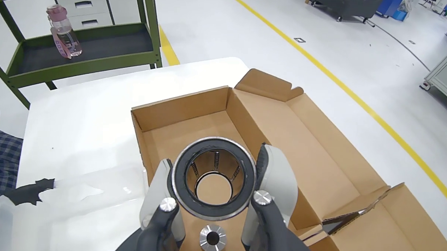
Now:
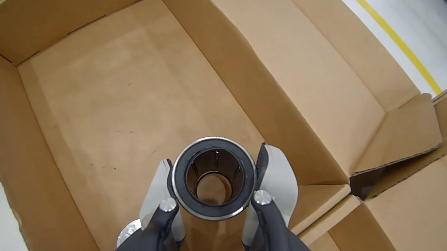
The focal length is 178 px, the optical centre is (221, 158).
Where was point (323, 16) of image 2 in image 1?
[320, 131]
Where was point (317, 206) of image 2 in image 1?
[303, 233]
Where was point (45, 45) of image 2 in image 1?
[161, 125]
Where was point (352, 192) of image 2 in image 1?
[323, 229]
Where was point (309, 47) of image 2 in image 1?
[308, 150]
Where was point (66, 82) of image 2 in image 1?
[170, 147]
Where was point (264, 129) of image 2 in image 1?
hidden
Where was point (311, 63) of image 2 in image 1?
[307, 160]
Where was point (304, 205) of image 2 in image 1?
[297, 234]
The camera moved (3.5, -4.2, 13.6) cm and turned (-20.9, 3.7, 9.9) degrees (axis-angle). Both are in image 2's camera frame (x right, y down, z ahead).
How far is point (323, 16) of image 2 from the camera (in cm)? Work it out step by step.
Match in image 1: (320, 131)
Lens distortion: too large to triangulate
Depth ≈ 25.2 cm
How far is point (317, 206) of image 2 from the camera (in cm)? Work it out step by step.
Match in image 1: (303, 233)
Lens distortion: small
Without the rotation = (303, 233) rotated by (20.9, -3.7, -9.9) degrees = (290, 151)
Shift in y = 151 - 206 = -55 px
Pixels from centre = 151 - 158 = -7 px
Depth = (focal length * move down - pixels from centre * move ahead) / shift = (178 * (-4.2) - (-7) * 13.6) / (-55) = (-747.6 - (-95.2)) / (-55) = -652.4 / (-55) = 11.9 cm
